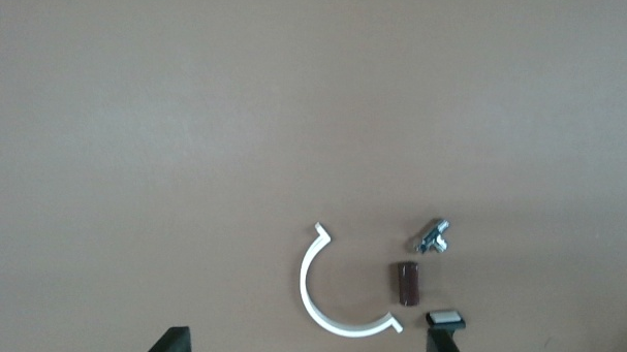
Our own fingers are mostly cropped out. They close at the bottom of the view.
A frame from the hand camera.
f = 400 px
Is the white strip at (343, 329) beyond where the jaws end up after a 0.7 meters advance along their pointing direction? Write 1 for yes and 0 for no.
=> 0
gripper has to go right for the white strip at (343, 329)? Write 1 for yes and 0 for no.
=> 1
